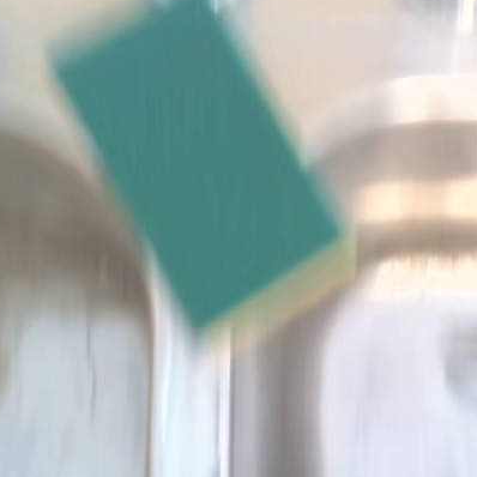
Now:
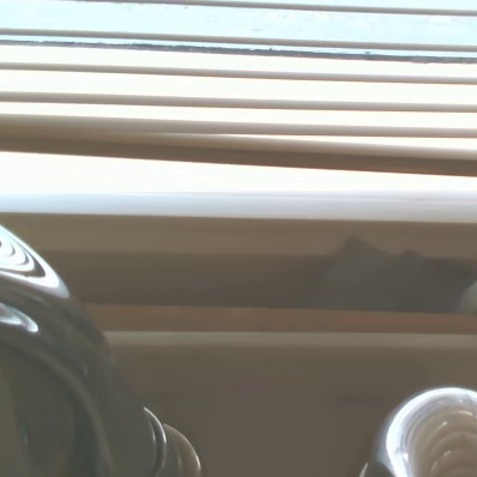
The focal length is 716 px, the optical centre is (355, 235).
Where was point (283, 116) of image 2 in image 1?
out of view
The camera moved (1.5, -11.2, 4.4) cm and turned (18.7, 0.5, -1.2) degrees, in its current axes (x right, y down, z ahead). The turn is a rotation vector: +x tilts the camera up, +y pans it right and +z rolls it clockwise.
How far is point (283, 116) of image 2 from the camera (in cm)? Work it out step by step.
In image 1: out of view, so can't triangulate
Estimated depth ≈ 50.1 cm
